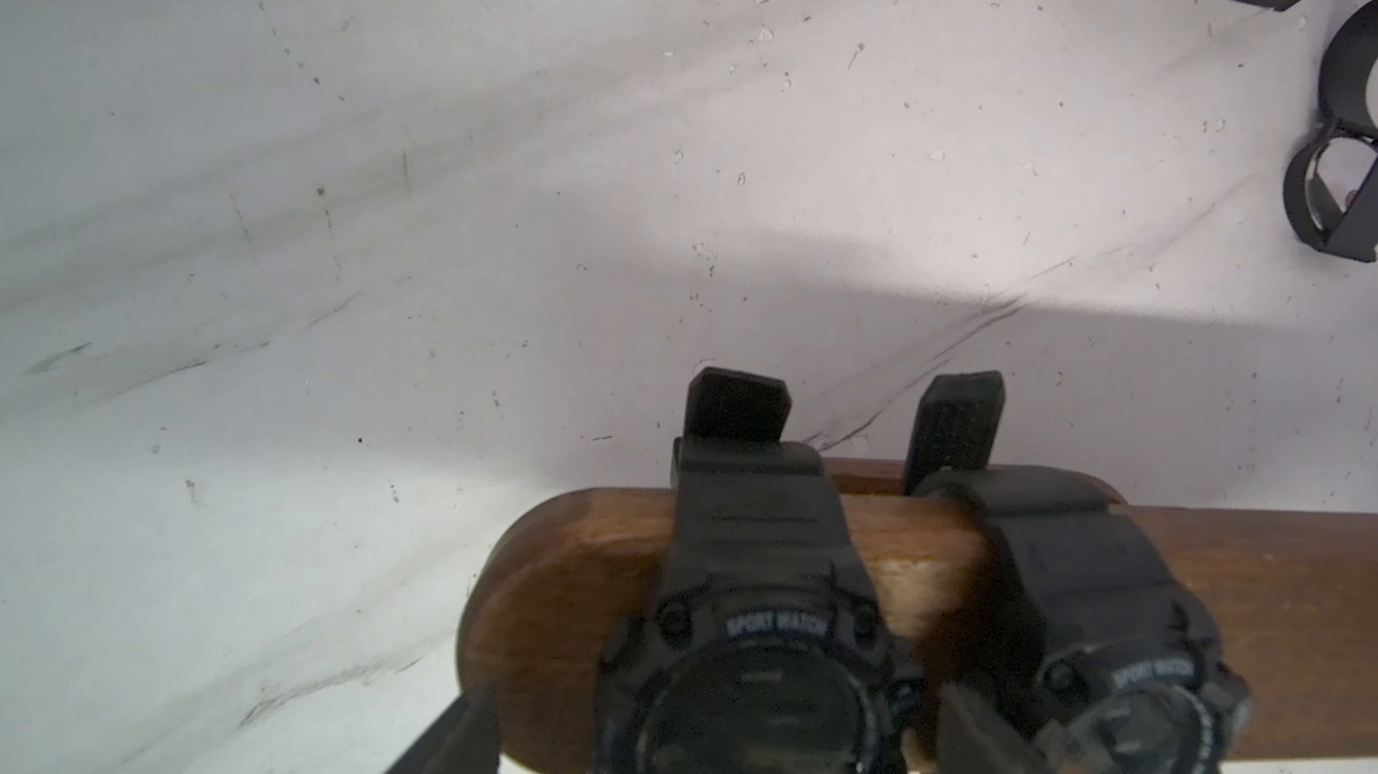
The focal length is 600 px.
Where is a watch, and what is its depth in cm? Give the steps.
Position in the image: (754, 733)
Opposite edges: (647, 609), (920, 668)
Size in pixels = √((920 − 647)² + (668 − 609)²) = 279 px
True size ≈ 4.3 cm
Distance from the camera = focal length × true size / size in pixels = 600 × 4.3 / 279 = 9.2 cm
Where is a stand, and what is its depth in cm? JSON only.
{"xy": [1359, 642], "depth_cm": 12.3}
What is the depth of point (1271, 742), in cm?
12.5
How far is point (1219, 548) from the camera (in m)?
0.118
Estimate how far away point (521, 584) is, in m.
0.095
